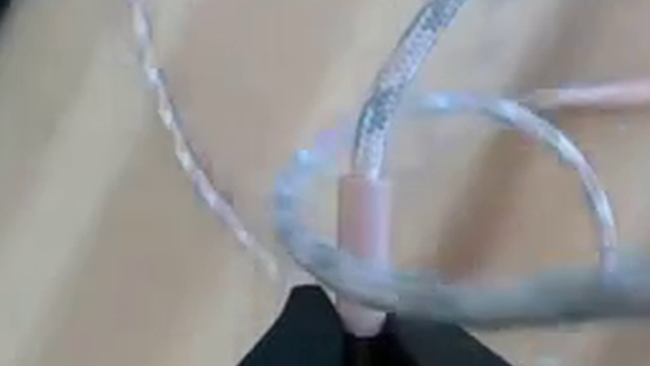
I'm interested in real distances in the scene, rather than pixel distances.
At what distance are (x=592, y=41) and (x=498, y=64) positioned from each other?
0.082 ft

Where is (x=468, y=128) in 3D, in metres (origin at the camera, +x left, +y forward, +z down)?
(-0.038, 0.225, -0.015)

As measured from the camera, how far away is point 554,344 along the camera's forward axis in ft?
0.708

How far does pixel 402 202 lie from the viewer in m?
0.226

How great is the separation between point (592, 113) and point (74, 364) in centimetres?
16.1

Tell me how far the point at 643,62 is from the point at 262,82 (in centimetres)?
10.3

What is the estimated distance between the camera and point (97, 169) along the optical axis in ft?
0.792

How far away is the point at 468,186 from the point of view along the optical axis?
0.733ft

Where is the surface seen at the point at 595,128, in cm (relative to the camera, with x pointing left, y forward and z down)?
(-7.1, 22.0, -1.4)

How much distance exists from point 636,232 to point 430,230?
52mm

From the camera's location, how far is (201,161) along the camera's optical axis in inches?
9.31

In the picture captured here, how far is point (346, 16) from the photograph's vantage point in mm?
234

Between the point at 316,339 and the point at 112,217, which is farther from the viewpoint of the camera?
the point at 112,217

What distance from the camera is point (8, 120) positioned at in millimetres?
248

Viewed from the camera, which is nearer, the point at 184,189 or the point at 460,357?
the point at 460,357

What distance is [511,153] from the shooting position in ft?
0.731

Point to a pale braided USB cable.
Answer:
(580,291)
